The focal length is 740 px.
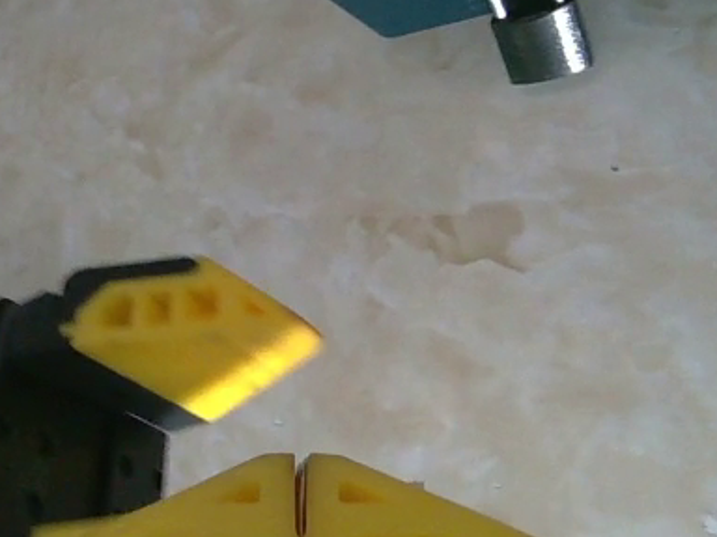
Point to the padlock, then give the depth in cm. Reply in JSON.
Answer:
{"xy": [536, 19], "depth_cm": 27.2}

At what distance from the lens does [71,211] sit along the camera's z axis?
450 mm

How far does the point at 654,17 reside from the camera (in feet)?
0.911

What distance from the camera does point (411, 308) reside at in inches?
12.53

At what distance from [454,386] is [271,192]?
13.3 cm

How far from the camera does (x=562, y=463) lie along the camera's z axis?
0.280 meters

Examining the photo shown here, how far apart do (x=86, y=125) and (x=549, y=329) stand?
318 millimetres

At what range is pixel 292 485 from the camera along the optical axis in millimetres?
82

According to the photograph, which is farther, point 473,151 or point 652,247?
point 473,151

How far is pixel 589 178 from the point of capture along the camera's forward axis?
0.285 metres

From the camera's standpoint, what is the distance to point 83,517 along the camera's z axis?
0.654 ft

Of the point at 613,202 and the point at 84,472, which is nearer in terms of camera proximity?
the point at 84,472

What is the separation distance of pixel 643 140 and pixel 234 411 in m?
0.220

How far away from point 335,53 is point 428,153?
7.6 centimetres

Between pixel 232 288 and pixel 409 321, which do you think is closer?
pixel 232 288

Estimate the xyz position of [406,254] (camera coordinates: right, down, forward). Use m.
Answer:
(0.020, -0.006, 0.323)

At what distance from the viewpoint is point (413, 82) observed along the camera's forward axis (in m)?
0.329

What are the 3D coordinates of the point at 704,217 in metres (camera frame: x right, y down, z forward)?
(0.119, -0.018, 0.263)
